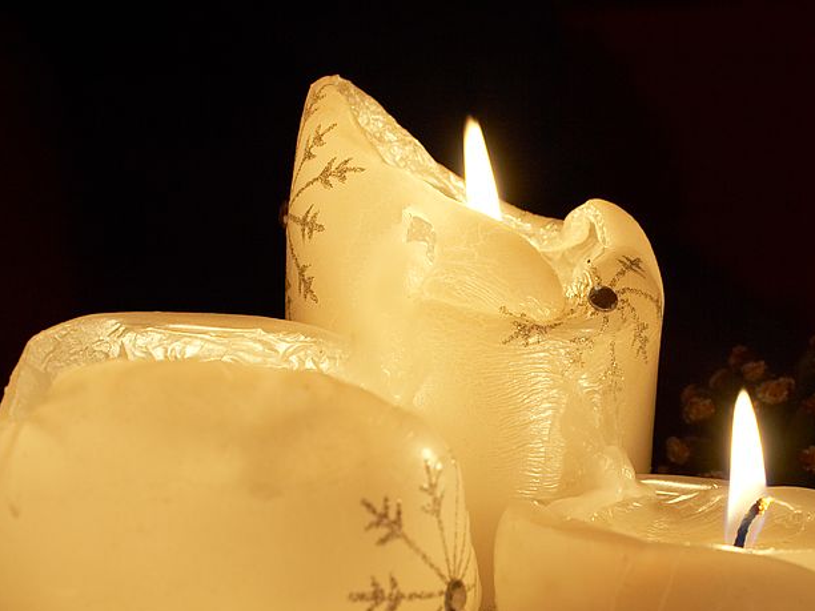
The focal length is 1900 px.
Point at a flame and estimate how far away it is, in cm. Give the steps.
Pixel: (743, 466)
Edges: (734, 542), (746, 392)
Span in pixels = sqrt((746 - 734)^2 + (542 - 392)^2) = 150 px
True span ≈ 2.5 cm
Depth = focal length * true span / span in pixels = 1900 * 2.5 / 150 = 31.7 cm
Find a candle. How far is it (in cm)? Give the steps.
Pixel: (477, 310)
Edges: (306, 103), (642, 470)
Span in pixels = sqrt((642 - 306)^2 + (470 - 103)^2) = 498 px
True span ≈ 8.4 cm
Depth = focal length * true span / span in pixels = 1900 * 8.4 / 498 = 32.0 cm
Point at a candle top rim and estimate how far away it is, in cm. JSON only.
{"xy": [811, 547], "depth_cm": 30.2}
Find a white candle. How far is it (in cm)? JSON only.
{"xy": [231, 546], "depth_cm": 26.6}
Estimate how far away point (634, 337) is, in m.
0.331
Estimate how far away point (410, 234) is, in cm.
31.5
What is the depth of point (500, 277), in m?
0.314
